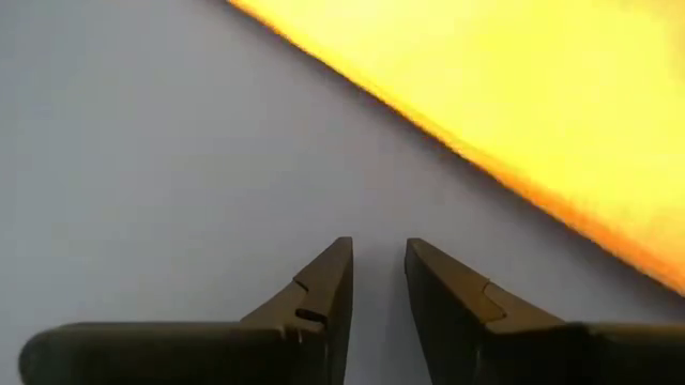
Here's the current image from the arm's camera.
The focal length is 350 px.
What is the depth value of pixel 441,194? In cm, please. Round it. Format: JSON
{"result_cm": 13}

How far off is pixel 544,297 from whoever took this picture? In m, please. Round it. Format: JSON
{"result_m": 0.11}

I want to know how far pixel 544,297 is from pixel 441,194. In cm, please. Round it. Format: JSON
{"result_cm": 5}

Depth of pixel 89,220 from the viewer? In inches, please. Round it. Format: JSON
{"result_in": 5}

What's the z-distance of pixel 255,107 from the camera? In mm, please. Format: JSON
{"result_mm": 152}

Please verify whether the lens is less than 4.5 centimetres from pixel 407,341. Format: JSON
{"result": false}

